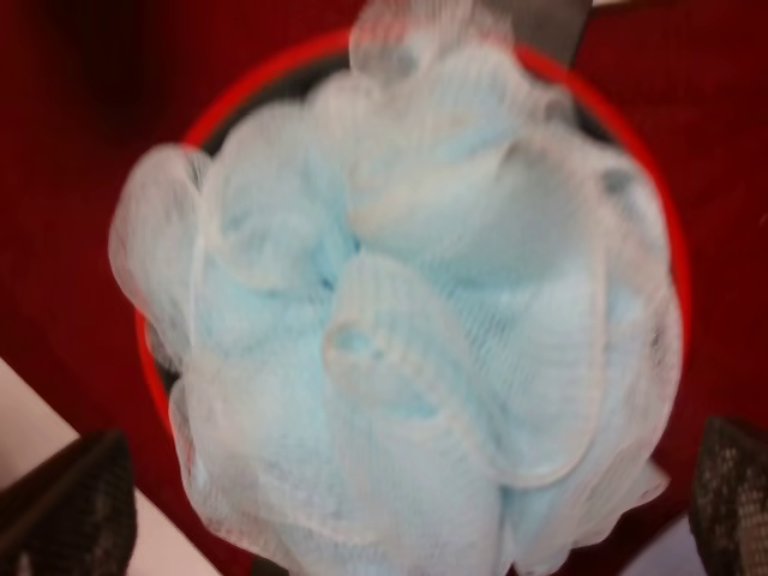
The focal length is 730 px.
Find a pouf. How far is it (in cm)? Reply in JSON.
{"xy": [396, 311], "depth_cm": 14.0}
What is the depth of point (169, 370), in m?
0.182
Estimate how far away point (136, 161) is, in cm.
26.2
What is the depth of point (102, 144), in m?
0.263
